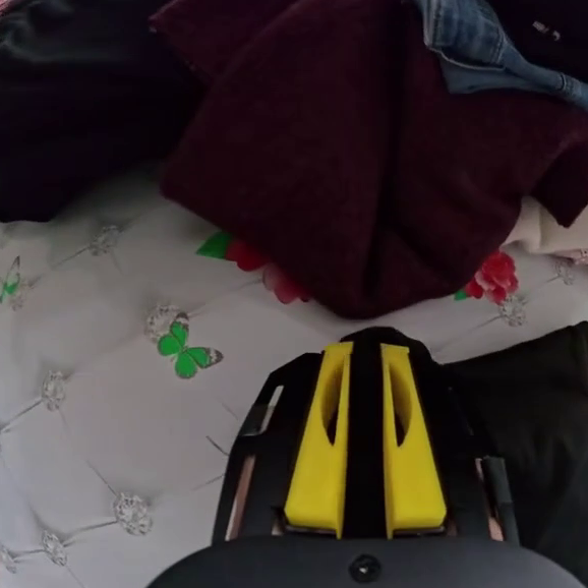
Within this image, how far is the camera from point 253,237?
22.9cm

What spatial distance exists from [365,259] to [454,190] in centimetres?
8.6

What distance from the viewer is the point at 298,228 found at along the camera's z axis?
21.1 centimetres

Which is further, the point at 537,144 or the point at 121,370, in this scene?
the point at 121,370

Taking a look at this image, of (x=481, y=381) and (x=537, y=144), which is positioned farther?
(x=481, y=381)

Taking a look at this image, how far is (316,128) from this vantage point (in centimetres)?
18.5

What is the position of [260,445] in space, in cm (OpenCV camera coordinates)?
(-1.1, 4.3, 7.6)

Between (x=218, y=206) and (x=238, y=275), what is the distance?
0.062 meters

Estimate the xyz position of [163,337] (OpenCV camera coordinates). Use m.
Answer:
(-0.111, 0.032, 0.232)

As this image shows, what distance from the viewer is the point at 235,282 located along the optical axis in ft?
0.818

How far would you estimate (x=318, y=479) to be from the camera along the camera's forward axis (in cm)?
6.3

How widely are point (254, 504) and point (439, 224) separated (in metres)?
0.213

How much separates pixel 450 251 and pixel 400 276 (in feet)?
0.147

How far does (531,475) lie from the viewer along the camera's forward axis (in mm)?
148

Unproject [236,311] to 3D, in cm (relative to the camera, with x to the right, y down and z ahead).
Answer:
(-4.7, 1.3, 23.8)

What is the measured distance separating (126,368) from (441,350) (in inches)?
10.58

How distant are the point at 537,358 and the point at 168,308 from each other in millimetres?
336

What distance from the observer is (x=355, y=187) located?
195 mm

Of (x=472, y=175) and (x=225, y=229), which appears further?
(x=225, y=229)

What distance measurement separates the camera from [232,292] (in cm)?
24.5

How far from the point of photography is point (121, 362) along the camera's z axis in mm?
224
